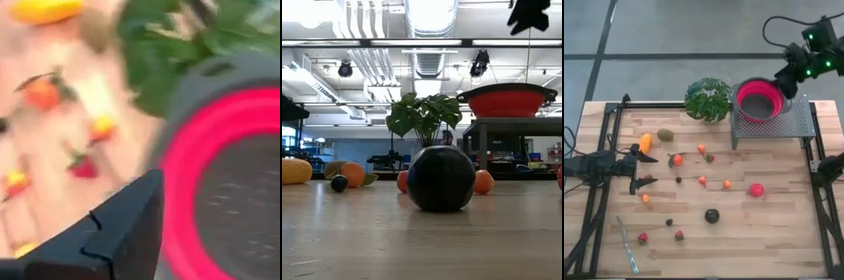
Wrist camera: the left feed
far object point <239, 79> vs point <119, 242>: Point <239, 79>
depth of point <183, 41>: 0.31 meters
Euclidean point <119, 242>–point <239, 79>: 0.24 meters
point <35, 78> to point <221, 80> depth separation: 0.33 meters
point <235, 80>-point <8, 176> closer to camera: Point <235, 80>
